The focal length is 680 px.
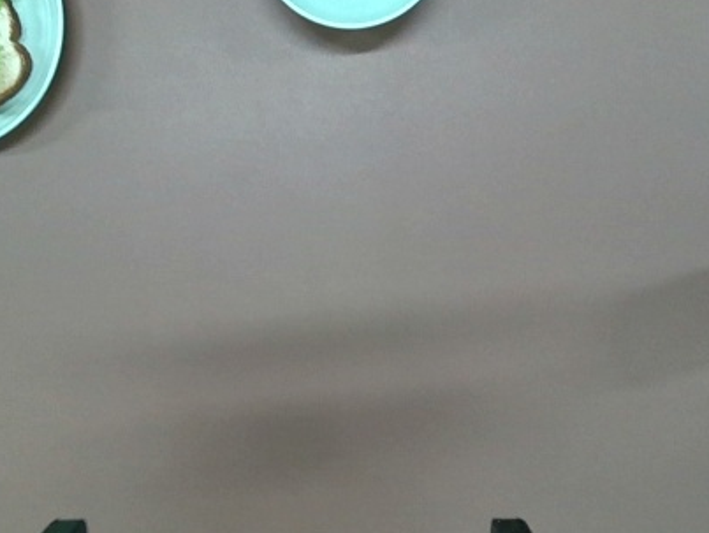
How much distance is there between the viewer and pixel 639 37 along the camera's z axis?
524 millimetres

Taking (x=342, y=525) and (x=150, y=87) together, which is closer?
(x=150, y=87)

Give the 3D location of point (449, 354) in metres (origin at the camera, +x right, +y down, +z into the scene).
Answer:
(0.076, 0.071, 0.553)

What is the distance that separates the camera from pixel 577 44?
0.52 meters

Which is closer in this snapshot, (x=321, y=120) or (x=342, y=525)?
(x=321, y=120)

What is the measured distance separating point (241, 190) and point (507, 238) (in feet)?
0.69

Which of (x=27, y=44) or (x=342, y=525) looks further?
(x=342, y=525)

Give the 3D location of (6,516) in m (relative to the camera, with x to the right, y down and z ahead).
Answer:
(-0.294, 0.210, 0.559)

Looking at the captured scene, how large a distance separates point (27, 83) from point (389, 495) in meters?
0.43

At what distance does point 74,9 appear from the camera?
1.657ft

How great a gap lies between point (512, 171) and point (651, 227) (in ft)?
0.40

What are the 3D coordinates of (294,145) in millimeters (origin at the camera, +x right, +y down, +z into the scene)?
(-46, -93, 525)

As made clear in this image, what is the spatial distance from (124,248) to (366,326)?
0.20m

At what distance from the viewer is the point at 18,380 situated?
543 millimetres

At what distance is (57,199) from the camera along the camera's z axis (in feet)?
1.72

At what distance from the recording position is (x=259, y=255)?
536mm

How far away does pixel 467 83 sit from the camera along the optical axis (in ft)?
1.72

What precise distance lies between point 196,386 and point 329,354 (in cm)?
11.2

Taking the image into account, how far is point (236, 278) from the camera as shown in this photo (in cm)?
53.8

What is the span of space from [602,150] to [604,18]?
0.10 metres

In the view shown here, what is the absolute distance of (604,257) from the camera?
547mm
